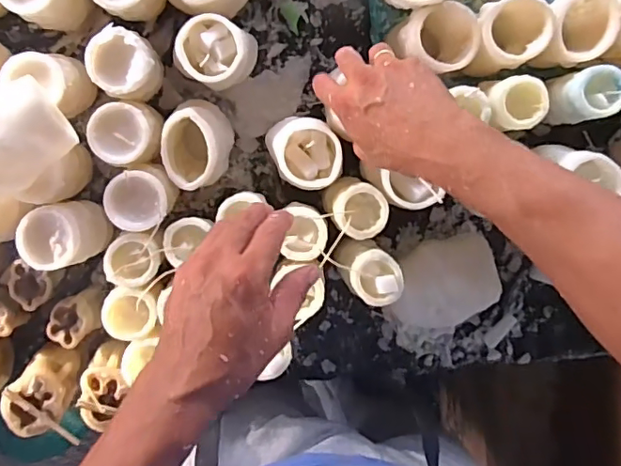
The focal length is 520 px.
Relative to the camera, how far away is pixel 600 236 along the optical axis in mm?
346

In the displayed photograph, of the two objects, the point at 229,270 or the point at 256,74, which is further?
the point at 256,74

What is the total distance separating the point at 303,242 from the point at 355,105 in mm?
149

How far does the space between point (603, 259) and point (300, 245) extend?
249 millimetres

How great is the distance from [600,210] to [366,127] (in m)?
0.17

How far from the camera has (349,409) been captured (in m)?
0.86

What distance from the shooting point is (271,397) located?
0.59 metres

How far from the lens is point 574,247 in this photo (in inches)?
13.95

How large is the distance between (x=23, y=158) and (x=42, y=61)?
0.321 feet

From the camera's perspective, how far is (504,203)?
0.38 m

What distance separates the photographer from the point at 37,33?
52.8cm

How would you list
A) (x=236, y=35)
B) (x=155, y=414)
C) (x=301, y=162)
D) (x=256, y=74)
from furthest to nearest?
(x=256, y=74), (x=301, y=162), (x=236, y=35), (x=155, y=414)

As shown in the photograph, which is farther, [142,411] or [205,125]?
[205,125]

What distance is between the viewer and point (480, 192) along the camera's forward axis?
38.1cm

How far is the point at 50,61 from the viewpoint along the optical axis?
0.44m

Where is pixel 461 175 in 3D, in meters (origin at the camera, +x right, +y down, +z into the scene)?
(0.107, -0.044, 0.385)

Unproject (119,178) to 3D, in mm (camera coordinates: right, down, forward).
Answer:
(-178, -51, 468)

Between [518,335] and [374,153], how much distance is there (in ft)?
1.10

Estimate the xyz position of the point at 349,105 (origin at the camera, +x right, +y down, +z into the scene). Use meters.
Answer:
(0.031, -0.105, 0.420)

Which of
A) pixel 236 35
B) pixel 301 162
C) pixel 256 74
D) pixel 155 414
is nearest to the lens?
pixel 155 414

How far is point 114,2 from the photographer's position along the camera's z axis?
0.43 meters

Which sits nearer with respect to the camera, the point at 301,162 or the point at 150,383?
the point at 150,383

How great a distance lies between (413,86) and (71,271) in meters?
0.42
